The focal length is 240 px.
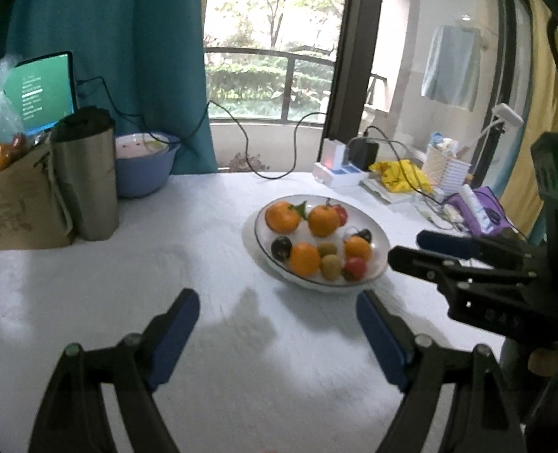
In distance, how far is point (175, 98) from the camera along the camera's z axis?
0.320 metres

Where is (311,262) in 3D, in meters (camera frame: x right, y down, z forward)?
(0.035, 0.038, 0.247)

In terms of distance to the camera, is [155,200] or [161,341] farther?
[155,200]

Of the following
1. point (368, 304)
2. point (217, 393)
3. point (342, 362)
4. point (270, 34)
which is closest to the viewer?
point (368, 304)

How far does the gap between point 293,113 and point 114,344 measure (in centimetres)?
204.7

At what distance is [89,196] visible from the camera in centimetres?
20.9

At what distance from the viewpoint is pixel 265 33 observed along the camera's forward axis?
4.423 feet

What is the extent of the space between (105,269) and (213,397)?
0.627 ft

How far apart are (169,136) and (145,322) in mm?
324

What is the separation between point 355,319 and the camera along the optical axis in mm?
222

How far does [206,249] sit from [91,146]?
0.187m

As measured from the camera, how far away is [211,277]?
9.57 inches

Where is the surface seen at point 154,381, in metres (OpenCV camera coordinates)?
(-0.043, 0.053, 0.059)

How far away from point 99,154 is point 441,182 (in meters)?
0.649

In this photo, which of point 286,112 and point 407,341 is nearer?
point 407,341

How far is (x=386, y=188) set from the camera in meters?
0.442

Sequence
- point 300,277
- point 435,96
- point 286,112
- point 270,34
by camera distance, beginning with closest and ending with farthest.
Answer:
point 300,277 → point 435,96 → point 270,34 → point 286,112

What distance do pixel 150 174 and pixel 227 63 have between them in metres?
1.651

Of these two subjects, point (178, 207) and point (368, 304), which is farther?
point (178, 207)

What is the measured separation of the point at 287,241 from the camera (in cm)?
26.3

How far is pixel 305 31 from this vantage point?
1.375 metres

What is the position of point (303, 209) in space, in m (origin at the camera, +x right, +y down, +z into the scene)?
(0.033, -0.023, 0.312)

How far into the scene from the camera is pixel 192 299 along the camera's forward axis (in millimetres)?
104
